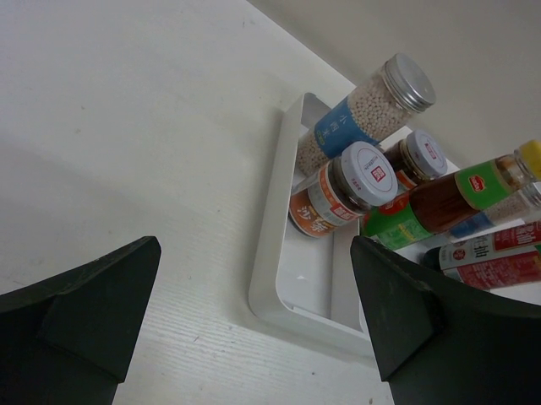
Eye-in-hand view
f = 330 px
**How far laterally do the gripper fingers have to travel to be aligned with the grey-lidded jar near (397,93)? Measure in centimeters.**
right 12.1

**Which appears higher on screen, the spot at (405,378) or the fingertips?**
the fingertips

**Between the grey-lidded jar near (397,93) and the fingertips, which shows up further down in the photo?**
the fingertips

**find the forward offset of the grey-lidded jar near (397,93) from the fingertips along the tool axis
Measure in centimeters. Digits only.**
17.6

